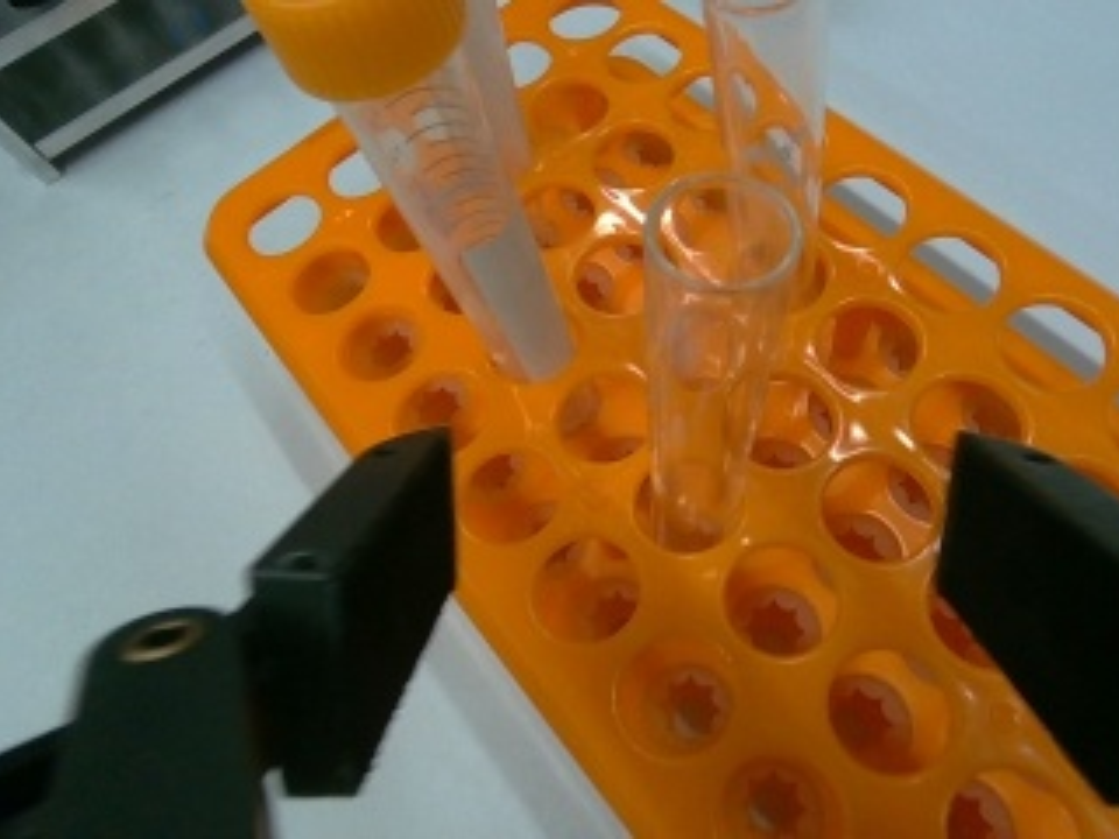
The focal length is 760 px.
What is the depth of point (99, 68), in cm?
25.4
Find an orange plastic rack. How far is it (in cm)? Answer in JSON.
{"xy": [774, 697], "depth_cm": 11.6}
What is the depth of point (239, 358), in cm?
21.8
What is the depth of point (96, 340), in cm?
22.8
